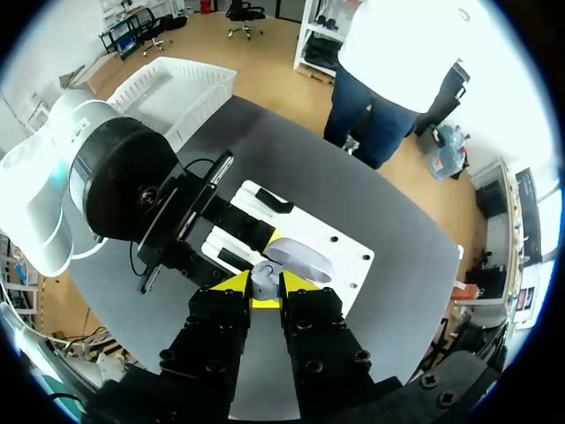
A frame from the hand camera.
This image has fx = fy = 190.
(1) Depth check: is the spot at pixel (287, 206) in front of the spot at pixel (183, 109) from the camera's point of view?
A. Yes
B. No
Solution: A
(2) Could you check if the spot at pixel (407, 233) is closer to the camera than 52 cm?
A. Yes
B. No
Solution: A
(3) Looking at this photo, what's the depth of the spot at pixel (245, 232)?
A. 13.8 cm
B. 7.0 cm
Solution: A
